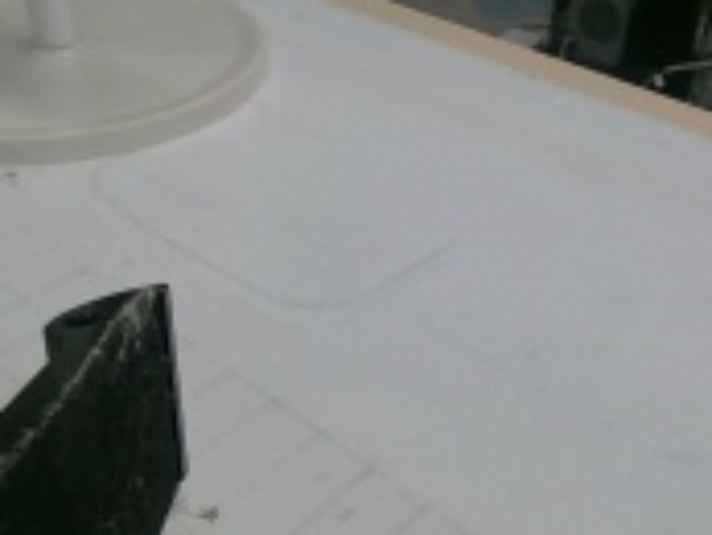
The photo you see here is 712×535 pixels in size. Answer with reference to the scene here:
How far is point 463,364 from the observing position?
0.28 m

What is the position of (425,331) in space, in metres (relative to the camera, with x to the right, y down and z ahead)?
(0.024, 0.021, 0.297)

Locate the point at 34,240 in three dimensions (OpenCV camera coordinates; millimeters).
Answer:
(-118, -10, 338)

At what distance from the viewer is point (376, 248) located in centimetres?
33.8

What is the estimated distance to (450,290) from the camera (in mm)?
318

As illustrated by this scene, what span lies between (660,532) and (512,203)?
6.60 inches

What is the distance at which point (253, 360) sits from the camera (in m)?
0.28

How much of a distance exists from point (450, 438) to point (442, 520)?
0.03 meters

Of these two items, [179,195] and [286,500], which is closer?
[286,500]

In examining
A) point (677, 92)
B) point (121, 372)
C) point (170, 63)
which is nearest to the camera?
point (121, 372)

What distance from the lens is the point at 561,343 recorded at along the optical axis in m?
0.29

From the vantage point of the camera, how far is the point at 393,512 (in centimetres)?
23.6

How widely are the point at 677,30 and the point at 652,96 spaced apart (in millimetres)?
1450

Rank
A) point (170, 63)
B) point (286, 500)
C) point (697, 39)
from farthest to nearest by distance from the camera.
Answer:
point (697, 39) → point (170, 63) → point (286, 500)

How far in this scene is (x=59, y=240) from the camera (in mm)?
338

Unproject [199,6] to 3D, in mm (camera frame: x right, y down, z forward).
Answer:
(-86, -146, 513)

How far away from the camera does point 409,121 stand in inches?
16.74

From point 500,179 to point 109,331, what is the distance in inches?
12.28

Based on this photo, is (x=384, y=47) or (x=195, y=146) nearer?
(x=195, y=146)

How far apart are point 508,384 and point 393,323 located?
1.83 inches

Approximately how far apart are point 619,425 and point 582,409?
12 millimetres

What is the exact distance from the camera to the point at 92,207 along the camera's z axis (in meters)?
0.36
